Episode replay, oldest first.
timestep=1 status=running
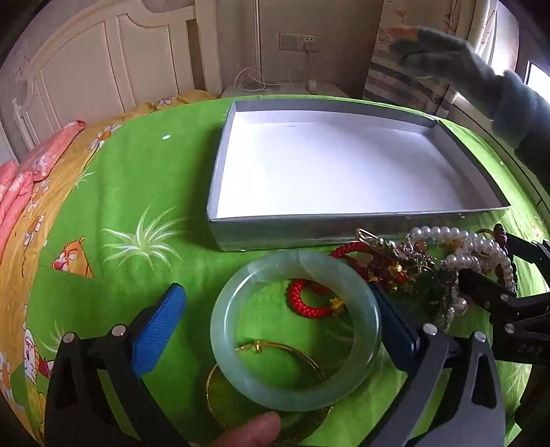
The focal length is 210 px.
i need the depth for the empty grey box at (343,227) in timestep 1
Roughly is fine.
4 inches
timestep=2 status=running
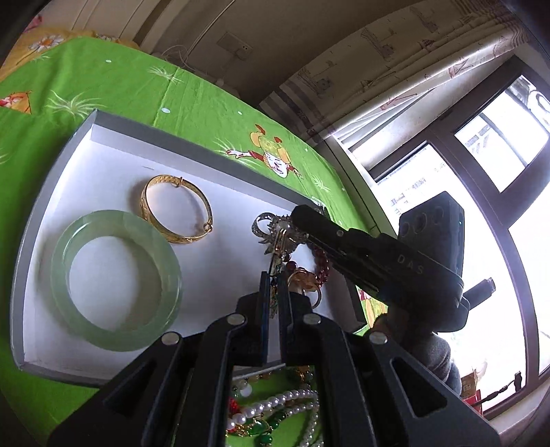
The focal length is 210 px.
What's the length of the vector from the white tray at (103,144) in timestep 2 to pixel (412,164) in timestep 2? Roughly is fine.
45 inches
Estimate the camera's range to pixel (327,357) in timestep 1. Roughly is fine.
4 inches
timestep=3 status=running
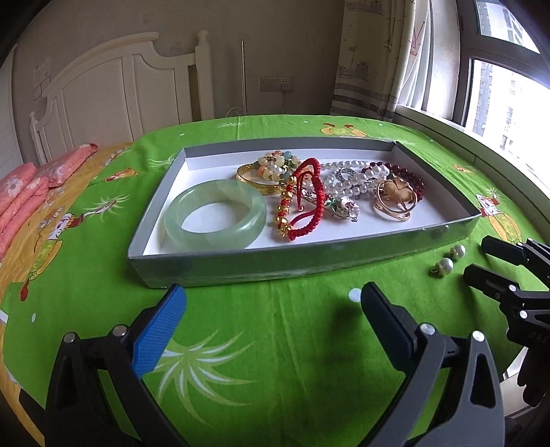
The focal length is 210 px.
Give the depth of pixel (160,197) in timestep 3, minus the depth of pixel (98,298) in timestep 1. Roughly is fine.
2 inches
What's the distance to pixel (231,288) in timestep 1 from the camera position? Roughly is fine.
4 inches
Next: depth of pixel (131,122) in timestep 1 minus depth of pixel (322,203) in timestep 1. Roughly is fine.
5 inches
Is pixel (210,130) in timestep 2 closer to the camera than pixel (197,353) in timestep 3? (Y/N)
N
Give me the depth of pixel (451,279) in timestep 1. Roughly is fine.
3 inches
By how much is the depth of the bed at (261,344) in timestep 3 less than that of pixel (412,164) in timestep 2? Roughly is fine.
30 inches
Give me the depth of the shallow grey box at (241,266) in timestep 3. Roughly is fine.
4 inches
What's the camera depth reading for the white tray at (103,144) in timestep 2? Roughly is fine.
5 inches
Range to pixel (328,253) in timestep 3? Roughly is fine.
5 inches
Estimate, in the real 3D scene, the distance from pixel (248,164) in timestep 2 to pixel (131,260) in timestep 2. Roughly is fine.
8 inches
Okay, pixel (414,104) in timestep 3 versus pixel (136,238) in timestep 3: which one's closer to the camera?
pixel (136,238) in timestep 3
